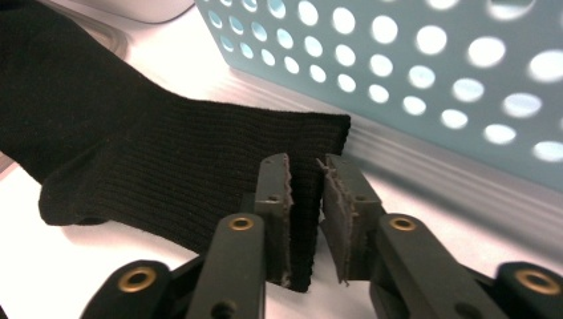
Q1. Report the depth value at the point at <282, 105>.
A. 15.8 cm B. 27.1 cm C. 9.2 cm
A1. A

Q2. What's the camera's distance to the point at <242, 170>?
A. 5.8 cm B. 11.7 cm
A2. B

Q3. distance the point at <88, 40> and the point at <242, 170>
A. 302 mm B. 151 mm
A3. B

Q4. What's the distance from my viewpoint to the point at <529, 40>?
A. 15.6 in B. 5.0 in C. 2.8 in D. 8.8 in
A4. C

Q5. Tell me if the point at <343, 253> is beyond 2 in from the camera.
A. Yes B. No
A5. A

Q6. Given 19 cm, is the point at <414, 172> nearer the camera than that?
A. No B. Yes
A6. B

